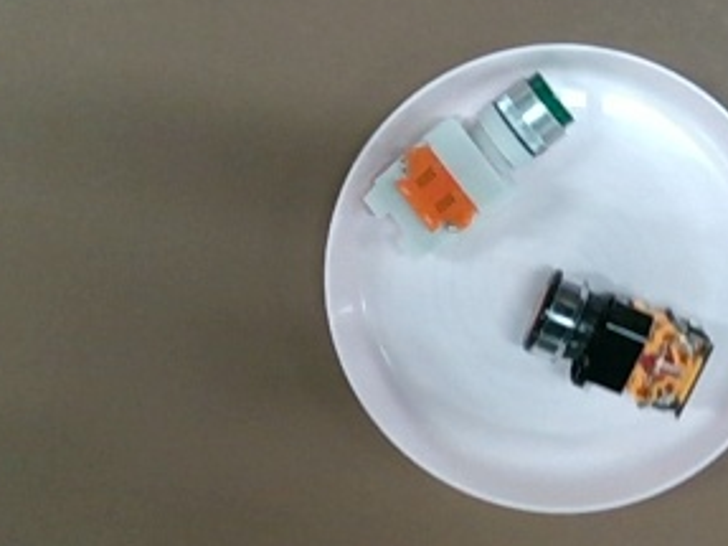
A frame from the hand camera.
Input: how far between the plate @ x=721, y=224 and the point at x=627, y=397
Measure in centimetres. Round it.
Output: Just about 8 centimetres.
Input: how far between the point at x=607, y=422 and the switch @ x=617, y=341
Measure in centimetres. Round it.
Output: Just about 5 centimetres.
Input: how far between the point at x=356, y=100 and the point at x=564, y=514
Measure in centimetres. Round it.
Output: Just about 19 centimetres.
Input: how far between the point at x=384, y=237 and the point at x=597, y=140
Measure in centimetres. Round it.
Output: Just about 9 centimetres.
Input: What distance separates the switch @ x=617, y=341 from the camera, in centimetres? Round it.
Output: Maybe 36 centimetres.
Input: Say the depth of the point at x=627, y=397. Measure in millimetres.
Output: Its depth is about 389 millimetres.
